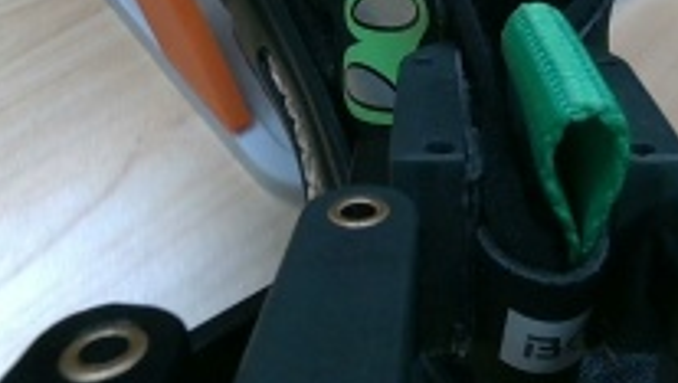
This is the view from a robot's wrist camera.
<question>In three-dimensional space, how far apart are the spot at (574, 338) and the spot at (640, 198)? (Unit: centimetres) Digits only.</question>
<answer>1.8</answer>
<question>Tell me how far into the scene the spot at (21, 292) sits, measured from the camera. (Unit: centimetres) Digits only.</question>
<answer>20.4</answer>
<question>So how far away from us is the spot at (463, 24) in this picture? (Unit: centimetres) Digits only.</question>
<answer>10.7</answer>
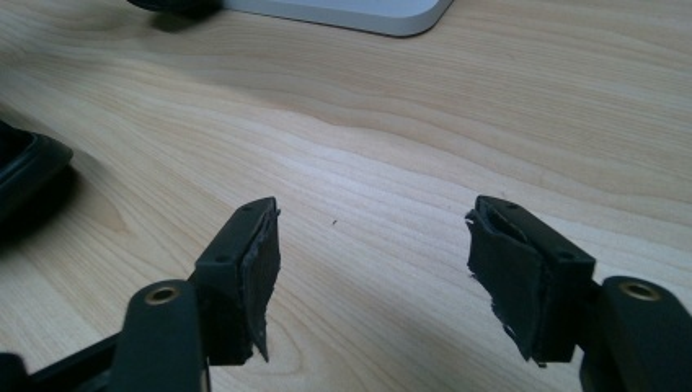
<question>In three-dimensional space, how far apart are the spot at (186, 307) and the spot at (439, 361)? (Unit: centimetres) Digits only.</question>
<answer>9.5</answer>
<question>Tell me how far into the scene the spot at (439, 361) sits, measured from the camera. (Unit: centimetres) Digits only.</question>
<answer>12.4</answer>
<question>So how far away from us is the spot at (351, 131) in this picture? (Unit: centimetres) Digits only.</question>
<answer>19.3</answer>
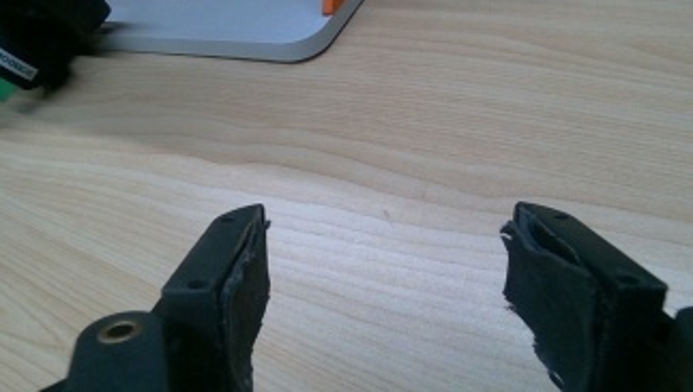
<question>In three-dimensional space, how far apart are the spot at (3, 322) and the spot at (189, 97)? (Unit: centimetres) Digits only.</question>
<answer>15.3</answer>
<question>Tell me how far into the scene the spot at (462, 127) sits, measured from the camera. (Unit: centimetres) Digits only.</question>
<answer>22.1</answer>
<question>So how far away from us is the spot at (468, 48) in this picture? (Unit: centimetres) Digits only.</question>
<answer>26.0</answer>
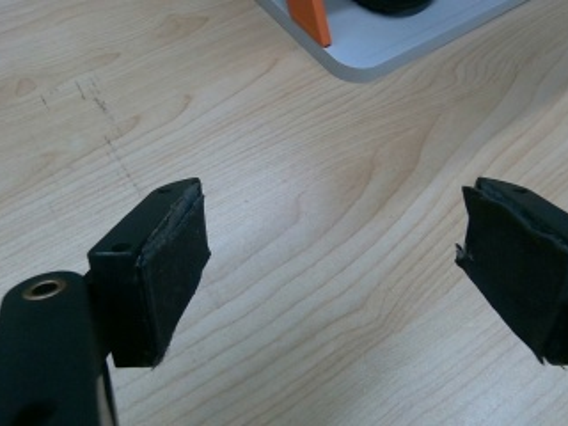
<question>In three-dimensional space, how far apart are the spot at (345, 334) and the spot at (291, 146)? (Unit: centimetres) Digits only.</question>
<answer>11.0</answer>
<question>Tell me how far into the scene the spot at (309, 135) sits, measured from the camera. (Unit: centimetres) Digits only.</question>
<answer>22.9</answer>
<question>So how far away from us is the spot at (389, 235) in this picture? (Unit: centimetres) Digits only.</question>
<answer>19.8</answer>
